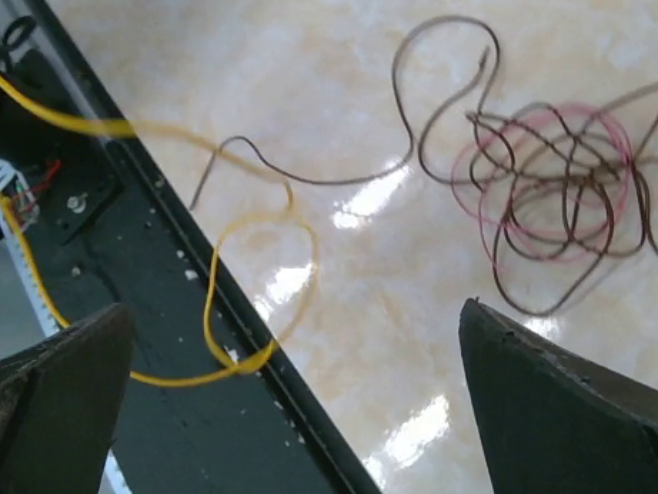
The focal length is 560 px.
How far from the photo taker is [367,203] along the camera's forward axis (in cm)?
33.2

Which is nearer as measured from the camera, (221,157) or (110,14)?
(221,157)

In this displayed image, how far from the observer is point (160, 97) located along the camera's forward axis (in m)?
0.424

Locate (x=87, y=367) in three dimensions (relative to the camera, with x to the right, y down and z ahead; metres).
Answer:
(-0.051, 0.025, 0.115)

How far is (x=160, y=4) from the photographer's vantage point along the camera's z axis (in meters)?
0.448

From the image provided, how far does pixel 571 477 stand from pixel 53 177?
0.445 metres

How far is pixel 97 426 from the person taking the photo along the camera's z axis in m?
0.121

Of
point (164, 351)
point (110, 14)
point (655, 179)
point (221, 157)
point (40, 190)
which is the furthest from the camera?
point (110, 14)

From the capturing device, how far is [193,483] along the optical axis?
330 mm

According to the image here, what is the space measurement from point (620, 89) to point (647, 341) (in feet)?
0.419

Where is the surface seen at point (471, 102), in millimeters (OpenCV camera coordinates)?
(81, -83, 320)

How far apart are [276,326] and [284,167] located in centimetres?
10.2

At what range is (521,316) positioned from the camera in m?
0.283

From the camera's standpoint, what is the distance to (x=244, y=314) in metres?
0.351

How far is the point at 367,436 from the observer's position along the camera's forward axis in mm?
301

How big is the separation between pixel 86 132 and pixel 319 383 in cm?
28.3

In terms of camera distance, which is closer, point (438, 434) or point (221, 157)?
point (438, 434)

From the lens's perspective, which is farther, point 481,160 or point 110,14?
point 110,14

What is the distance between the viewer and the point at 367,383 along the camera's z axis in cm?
30.8

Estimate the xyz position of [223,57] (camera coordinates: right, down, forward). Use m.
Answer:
(-0.078, -0.139, 0.406)

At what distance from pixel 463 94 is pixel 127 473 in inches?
12.16

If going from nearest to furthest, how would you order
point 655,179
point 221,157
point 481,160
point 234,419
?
1. point 655,179
2. point 481,160
3. point 234,419
4. point 221,157

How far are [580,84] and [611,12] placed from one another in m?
0.043
